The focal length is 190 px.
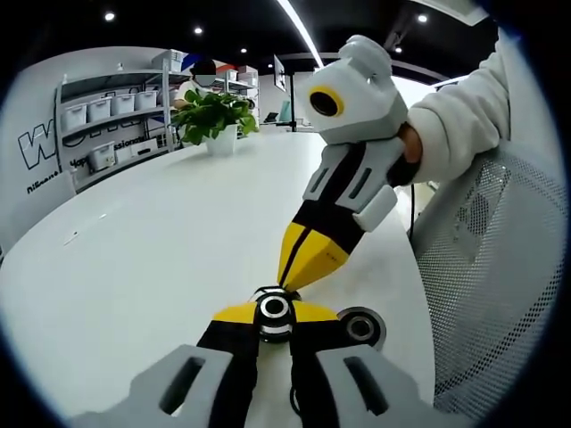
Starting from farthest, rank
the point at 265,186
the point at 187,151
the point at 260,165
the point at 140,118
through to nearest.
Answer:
the point at 140,118 → the point at 187,151 → the point at 260,165 → the point at 265,186

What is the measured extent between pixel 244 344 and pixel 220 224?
21.2 cm

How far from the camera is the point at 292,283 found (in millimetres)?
124

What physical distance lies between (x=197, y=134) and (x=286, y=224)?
63.6 cm

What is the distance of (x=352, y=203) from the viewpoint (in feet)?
0.368

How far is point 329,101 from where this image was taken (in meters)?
0.112

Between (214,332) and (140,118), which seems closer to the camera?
(214,332)

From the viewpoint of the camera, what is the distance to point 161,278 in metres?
0.166

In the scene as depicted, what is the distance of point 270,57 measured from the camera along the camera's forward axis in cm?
385.4

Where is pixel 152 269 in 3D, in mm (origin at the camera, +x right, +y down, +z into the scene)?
(-149, 60, 175)

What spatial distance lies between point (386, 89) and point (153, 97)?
8.549 ft

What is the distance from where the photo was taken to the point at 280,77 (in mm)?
1693

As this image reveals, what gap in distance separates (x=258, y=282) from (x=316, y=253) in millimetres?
80

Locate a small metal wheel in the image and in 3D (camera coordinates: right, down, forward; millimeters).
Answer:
(274,314), at (-5, 67, 119)

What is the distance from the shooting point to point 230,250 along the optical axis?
0.694ft

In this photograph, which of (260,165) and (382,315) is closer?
(382,315)

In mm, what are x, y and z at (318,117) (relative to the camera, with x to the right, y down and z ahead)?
(30, -80, 133)

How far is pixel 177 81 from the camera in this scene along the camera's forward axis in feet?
6.977
